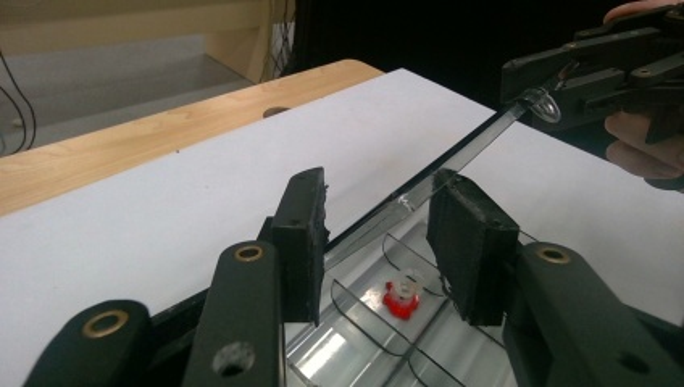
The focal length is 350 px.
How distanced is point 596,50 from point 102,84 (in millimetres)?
1974

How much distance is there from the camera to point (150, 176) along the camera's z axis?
29.3 centimetres

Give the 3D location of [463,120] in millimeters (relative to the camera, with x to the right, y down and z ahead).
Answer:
(164, -99, 471)

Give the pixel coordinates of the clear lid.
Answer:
(463, 149)

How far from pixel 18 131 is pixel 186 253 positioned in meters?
1.56

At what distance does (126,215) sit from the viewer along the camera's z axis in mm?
258

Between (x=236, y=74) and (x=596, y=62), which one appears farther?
(x=236, y=74)

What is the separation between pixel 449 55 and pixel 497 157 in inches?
28.37

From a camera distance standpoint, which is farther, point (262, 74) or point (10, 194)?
point (262, 74)

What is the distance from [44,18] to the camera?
1.08m

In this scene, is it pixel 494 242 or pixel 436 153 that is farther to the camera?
pixel 436 153

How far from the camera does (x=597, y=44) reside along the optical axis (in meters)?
0.20

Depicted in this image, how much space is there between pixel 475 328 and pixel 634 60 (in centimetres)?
18.7

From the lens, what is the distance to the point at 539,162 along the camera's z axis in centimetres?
41.9

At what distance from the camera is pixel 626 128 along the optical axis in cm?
22.2

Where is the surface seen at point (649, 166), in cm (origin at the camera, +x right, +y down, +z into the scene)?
(20.4, -1.8, 23.0)

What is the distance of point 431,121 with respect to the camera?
45.1cm

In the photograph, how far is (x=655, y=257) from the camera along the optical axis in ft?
1.06
